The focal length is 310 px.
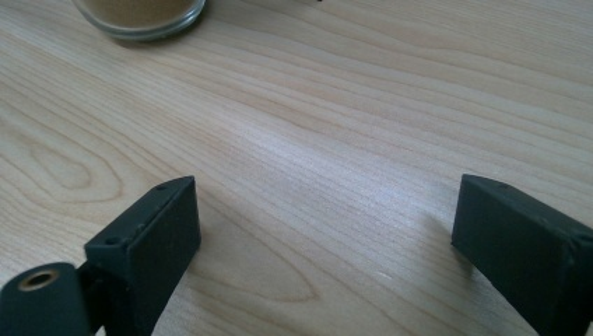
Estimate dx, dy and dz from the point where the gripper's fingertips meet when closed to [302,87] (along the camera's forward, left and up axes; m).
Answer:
(0.019, 0.006, 0.041)

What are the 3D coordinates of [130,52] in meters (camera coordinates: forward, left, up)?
(0.143, 0.078, 0.055)

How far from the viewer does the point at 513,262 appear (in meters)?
0.066

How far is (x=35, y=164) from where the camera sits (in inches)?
4.51

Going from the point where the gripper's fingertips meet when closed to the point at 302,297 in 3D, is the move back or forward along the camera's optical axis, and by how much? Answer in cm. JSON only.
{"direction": "back", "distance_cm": 2.1}

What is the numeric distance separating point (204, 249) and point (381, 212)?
60 millimetres

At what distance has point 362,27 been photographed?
0.492 feet

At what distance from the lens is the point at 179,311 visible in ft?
0.294

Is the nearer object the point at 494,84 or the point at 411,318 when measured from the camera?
the point at 411,318

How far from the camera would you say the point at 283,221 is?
10.3 centimetres

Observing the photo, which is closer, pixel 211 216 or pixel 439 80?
pixel 211 216

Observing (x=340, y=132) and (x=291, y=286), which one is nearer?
(x=291, y=286)

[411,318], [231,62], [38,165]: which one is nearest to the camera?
[411,318]

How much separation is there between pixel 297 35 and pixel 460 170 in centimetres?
9.6

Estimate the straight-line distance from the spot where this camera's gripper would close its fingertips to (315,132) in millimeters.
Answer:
22

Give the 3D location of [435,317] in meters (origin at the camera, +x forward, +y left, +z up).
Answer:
(0.088, -0.041, -0.044)

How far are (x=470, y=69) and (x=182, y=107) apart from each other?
12.8cm

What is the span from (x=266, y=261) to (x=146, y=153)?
6.3cm

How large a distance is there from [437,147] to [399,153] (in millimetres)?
15

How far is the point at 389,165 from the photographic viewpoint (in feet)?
0.369

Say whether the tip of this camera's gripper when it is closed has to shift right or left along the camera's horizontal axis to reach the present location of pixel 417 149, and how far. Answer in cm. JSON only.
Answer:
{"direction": "right", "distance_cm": 3.8}

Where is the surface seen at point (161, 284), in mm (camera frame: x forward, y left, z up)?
(66, 29, -26)

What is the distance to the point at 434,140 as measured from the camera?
0.118 meters

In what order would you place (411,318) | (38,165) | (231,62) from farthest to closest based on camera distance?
(231,62), (38,165), (411,318)

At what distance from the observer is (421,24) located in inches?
5.93

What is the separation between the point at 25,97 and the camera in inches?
5.13
